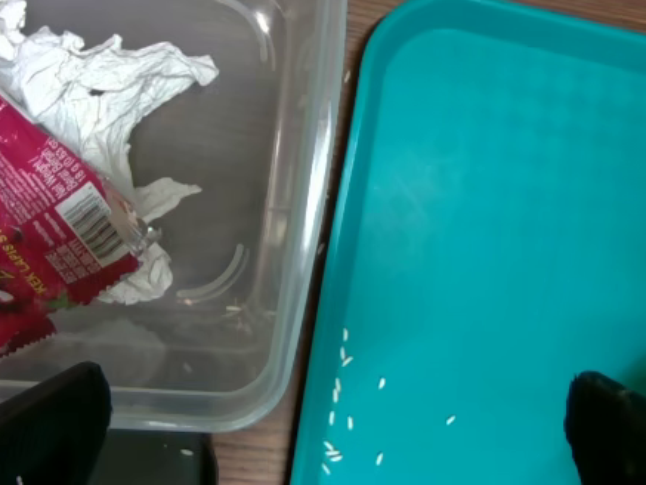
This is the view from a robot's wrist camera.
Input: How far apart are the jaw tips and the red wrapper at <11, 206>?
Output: roughly 15.8 centimetres
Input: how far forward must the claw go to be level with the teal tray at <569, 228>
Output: Approximately 16.8 centimetres.
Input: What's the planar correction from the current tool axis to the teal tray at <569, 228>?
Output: Go 12.9 centimetres right and 5.0 centimetres down.
